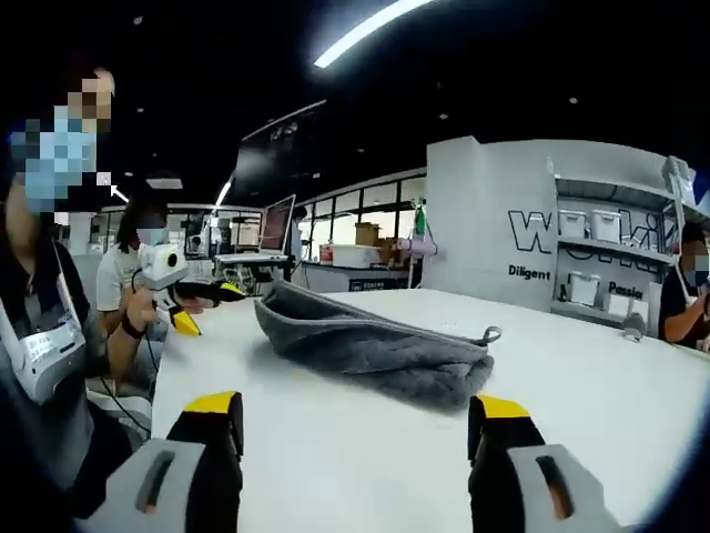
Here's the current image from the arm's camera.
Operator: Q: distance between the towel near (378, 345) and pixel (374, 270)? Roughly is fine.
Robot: 233 centimeters
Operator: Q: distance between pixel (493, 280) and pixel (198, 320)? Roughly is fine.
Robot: 296 centimeters
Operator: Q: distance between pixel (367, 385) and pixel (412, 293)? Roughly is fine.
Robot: 88 centimeters
